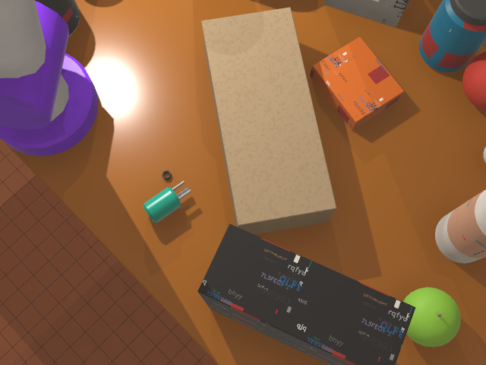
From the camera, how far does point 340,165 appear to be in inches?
26.75

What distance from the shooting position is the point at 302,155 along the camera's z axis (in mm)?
612

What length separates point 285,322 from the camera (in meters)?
0.43

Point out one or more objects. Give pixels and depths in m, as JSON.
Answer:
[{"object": "box", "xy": [304, 303], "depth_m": 0.435}]

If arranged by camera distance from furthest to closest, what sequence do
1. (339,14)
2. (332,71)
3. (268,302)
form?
(339,14)
(332,71)
(268,302)

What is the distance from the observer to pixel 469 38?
0.63m

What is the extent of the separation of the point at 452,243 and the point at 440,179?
0.09 meters

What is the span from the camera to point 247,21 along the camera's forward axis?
65.7 centimetres

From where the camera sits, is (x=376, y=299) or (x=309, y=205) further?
(x=309, y=205)

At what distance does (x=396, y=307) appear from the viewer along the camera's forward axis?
435 millimetres

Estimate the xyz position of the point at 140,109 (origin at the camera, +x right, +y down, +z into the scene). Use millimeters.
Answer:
(-126, -90, 698)

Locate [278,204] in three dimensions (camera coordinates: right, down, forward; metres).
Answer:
(0.037, 0.023, 0.597)

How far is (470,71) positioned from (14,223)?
42.72 inches

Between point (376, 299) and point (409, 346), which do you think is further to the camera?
point (409, 346)

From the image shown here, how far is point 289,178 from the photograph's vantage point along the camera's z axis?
23.81 inches

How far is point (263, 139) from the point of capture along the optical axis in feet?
2.02

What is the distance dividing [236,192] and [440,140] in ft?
0.88

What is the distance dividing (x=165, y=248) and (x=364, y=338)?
0.29m
